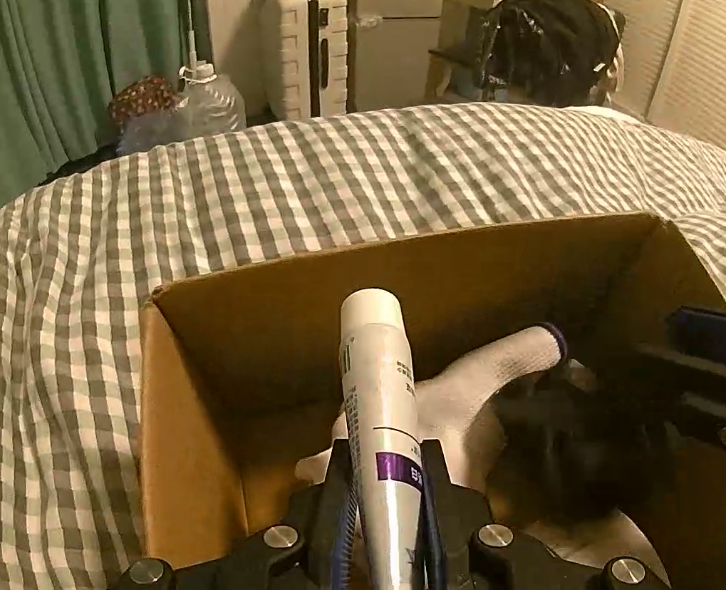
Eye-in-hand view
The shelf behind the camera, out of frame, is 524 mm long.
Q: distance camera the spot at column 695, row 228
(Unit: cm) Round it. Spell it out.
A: thirty centimetres
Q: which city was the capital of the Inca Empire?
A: Cusco was the capital of the Inca Empire.
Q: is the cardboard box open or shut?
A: The box is open at the top.
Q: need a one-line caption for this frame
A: A gripper holds a white tube over a cardboard box with a white glove inside, set on checked bedding.
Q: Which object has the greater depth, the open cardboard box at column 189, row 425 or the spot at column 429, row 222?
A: the spot at column 429, row 222
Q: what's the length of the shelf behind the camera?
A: The shelf is 524 mm long.
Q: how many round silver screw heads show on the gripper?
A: Four
